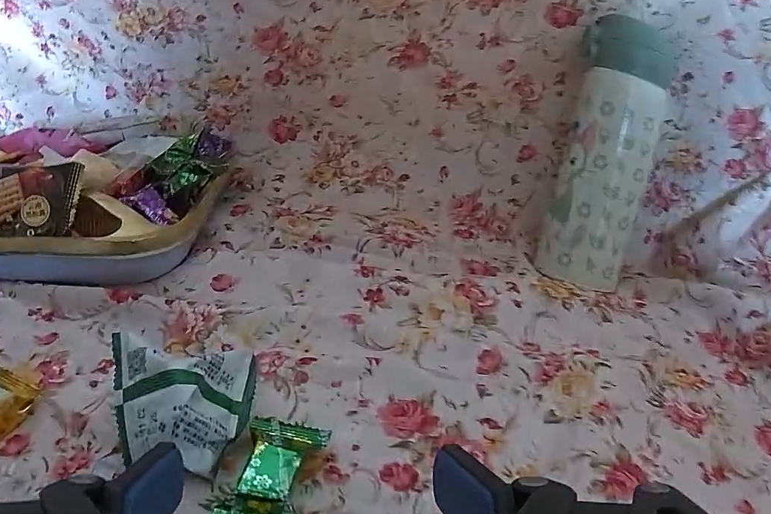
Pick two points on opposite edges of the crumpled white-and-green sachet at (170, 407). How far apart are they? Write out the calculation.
Real size ≈ 5.6 cm
Endpoints: (115, 399), (250, 420)
Size in pixels = √((250 - 115)² + (420 - 399)²) = 137 px
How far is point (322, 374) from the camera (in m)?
0.262
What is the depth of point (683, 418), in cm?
23.9
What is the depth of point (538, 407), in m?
0.247
